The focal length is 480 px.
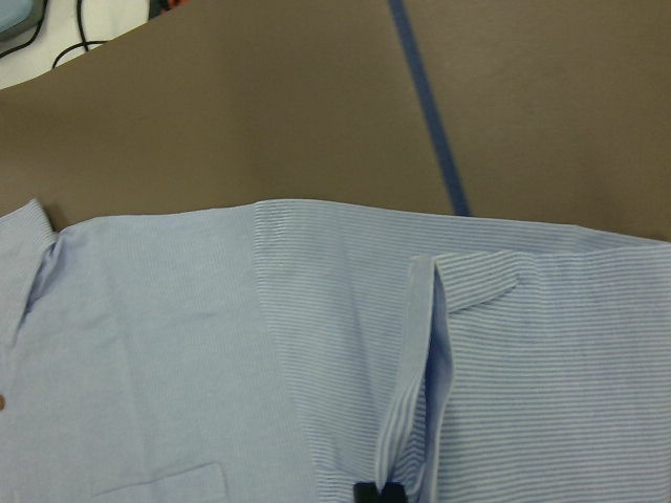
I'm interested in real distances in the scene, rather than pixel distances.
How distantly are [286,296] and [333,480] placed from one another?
0.385 ft

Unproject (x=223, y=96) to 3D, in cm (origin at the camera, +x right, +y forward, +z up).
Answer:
(-8.6, 37.1, 11.7)

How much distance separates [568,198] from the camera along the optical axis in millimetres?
291

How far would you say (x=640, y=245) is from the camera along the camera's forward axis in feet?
0.895

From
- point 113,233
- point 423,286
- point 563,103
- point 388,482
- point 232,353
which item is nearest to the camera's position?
point 388,482

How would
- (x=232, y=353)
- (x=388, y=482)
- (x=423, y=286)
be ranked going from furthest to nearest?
(x=232, y=353)
(x=423, y=286)
(x=388, y=482)

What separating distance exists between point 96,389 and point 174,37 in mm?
283

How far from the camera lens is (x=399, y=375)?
0.197 meters

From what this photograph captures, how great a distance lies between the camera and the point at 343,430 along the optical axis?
297mm

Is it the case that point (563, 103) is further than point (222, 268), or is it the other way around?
point (222, 268)

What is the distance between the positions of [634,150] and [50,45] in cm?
61.6

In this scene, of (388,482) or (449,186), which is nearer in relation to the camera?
(388,482)

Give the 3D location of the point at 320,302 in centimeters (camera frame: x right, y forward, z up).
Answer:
(-1.1, 31.1, -3.4)

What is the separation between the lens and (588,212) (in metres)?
0.287

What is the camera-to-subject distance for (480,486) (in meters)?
0.218

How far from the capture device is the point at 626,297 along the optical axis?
0.263 meters

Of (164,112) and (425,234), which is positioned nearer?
(425,234)

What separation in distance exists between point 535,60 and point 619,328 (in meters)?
0.172

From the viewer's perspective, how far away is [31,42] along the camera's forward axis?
1.909 ft

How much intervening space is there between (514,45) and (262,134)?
0.181 meters

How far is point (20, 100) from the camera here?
42.8 cm

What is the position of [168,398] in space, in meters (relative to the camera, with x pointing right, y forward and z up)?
(-0.120, 0.345, -0.106)

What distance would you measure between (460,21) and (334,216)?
156 millimetres
